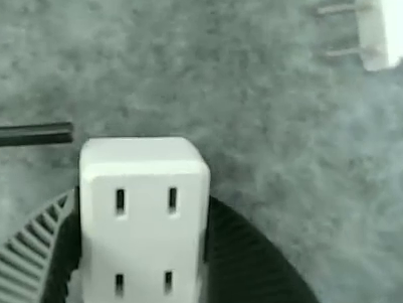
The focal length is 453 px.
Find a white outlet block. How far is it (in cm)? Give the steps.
Location: (143, 251)
Endpoints: (81, 243), (203, 243)
Size in pixels = 203 - 81 = 122 px
True size: about 2.8 cm
Distance from the camera = focal length * true size / size in pixels = 453 * 2.8 / 122 = 10.4 cm
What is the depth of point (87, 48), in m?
0.125
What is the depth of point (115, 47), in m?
0.126
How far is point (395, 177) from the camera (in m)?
0.141
